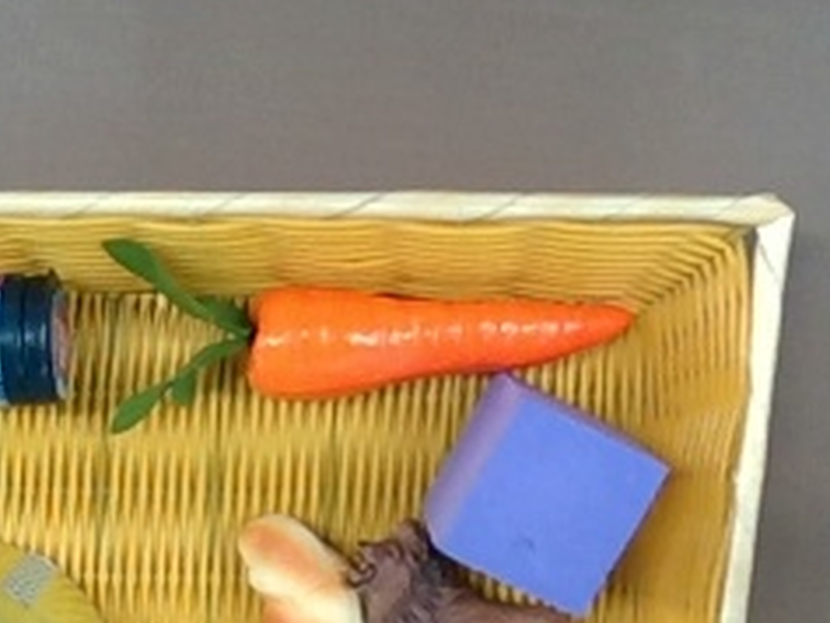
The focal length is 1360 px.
> To put the purple block at (541, 495) at the carrot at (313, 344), which way in the frame must it move? Answer with up or down.
up
> Horizontal centring check: should the purple block at (541, 495) move left or right, with the camera held still?
left
> From the camera's view, does the carrot sit to the right or to the left of the purple block at (541, 495)?
left
> Suppose the fingers open to 0.09 m. Is the purple block at (541, 495) narrow enough to slip between them? Return a boolean.
true
